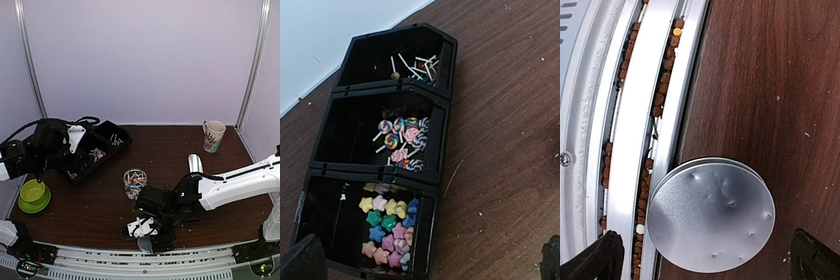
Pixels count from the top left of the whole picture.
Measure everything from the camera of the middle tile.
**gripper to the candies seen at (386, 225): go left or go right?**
left

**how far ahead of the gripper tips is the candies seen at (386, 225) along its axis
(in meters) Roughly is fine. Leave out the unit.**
0.17

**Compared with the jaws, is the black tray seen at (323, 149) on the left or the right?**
left

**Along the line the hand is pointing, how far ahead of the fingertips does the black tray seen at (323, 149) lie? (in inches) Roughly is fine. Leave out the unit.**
9

